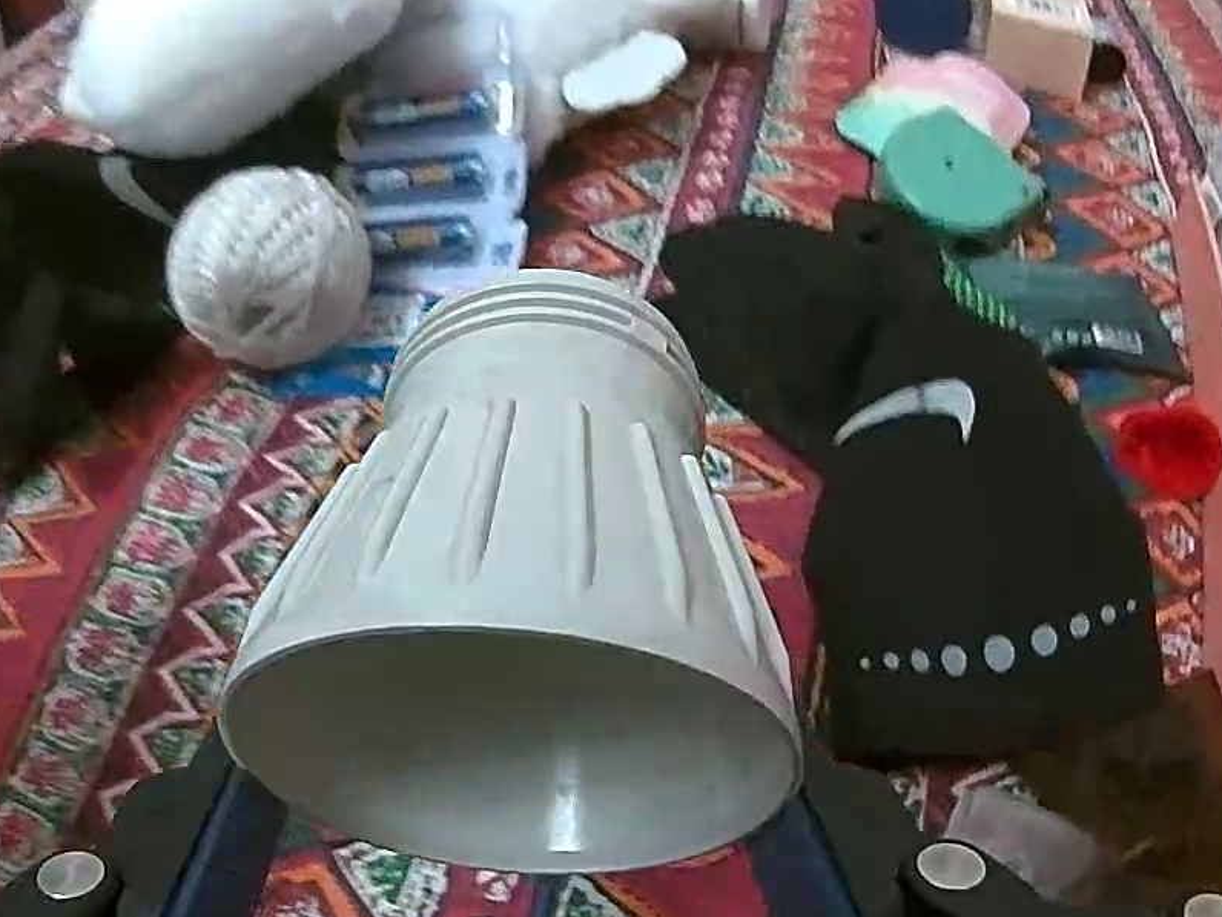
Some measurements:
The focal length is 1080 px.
- the white yarn ball width across (centimetres): 5.9
- sensor-to-white yarn ball distance (centimetres): 28.6
